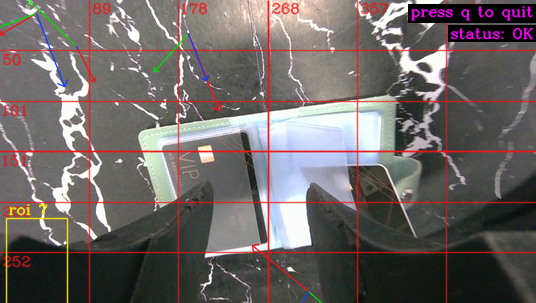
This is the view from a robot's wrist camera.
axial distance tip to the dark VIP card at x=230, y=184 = 0.7 inches
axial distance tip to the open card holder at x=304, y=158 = 1.1 inches
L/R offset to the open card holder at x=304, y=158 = right by 1.1 inches
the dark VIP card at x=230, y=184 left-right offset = left by 0.8 inches
